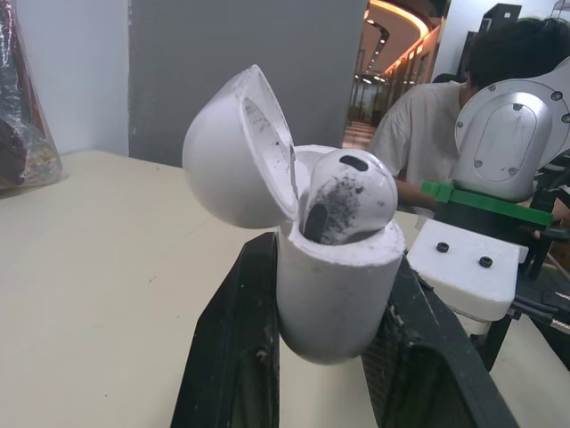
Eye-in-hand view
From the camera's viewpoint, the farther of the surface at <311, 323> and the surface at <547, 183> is the surface at <547, 183>.
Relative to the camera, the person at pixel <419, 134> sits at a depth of 92cm.
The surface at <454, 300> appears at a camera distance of 15cm.
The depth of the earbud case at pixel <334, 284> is 6cm.
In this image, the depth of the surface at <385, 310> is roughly 6cm.
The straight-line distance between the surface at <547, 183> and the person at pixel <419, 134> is 77cm.
